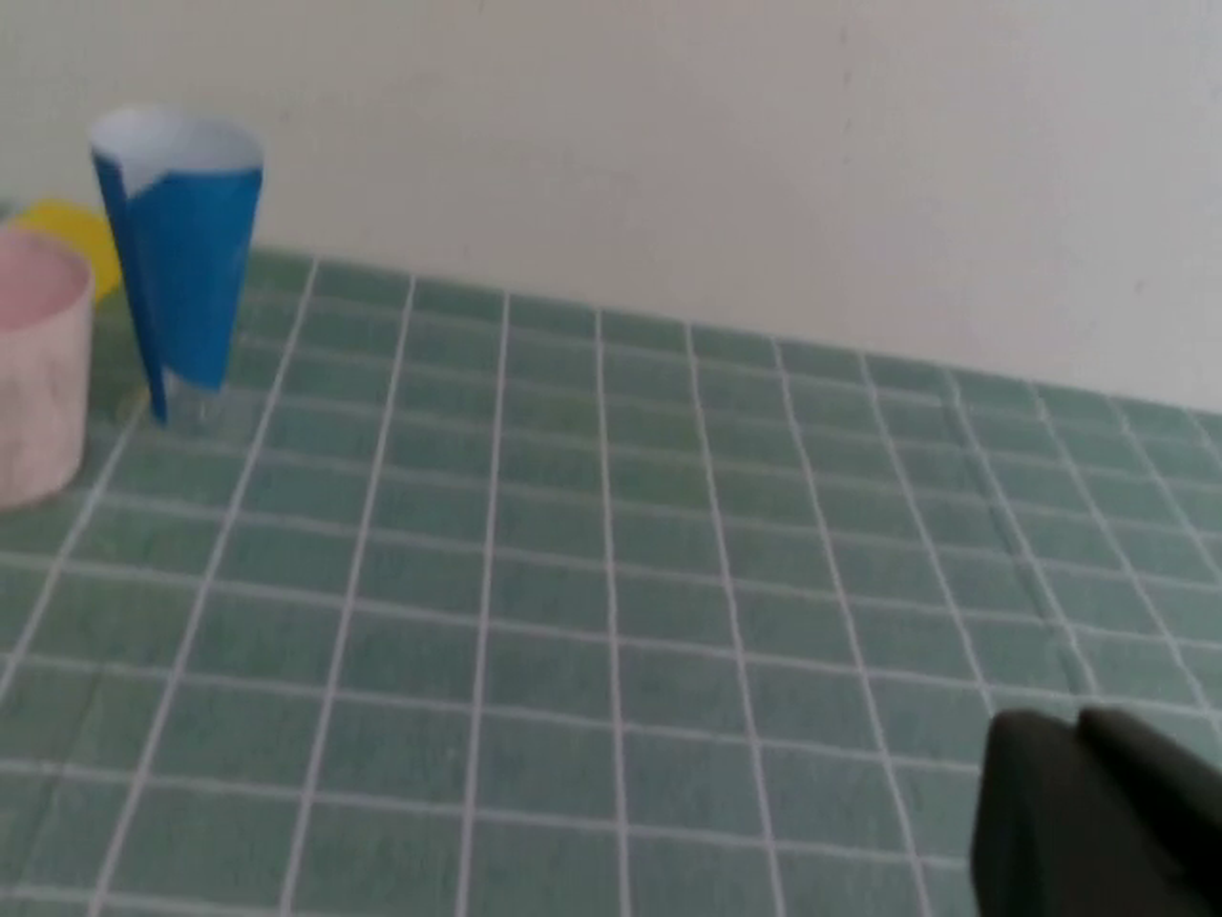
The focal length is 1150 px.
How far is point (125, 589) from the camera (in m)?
0.403
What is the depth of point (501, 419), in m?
0.531
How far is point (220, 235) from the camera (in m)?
0.424
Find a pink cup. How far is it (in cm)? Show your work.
Position in the image: (39, 383)
Edges: (46, 235), (46, 495)
Span in the image = 495 - 235 = 260 px
True span ≈ 9.5 cm
Depth = focal length * true span / span in the image = 1150 * 9.5 / 260 = 42.0 cm
